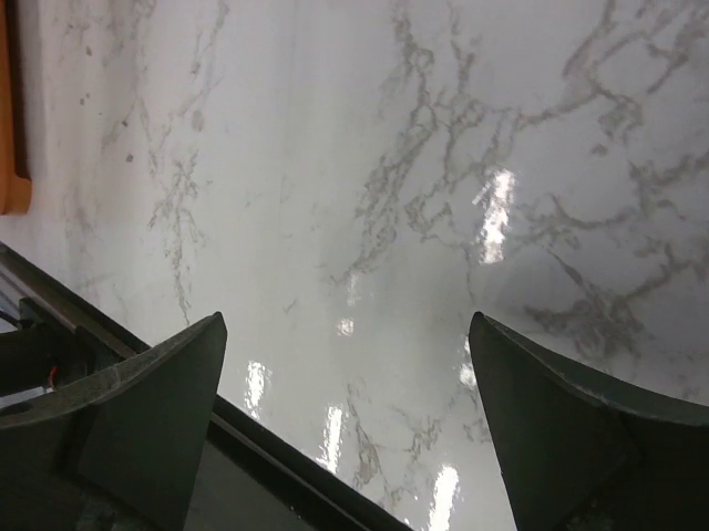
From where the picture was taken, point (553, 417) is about 9 cm away.
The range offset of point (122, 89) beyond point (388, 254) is 13 cm.
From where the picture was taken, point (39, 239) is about 47 cm away.
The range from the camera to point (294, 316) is 22 cm.
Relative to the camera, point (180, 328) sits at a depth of 30 cm.
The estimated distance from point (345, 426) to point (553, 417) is 14 cm.
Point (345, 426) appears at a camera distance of 21 cm.
